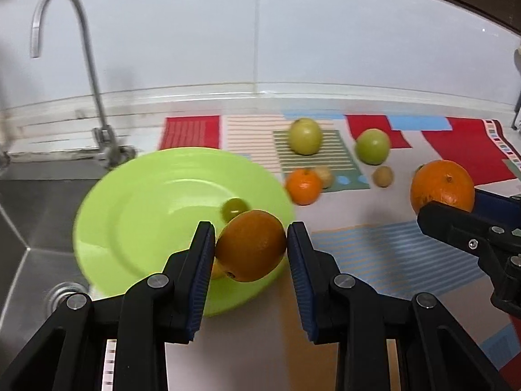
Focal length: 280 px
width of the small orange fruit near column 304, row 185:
37 mm.
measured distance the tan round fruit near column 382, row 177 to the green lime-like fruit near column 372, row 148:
46 mm.
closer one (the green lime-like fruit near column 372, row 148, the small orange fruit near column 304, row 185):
The small orange fruit.
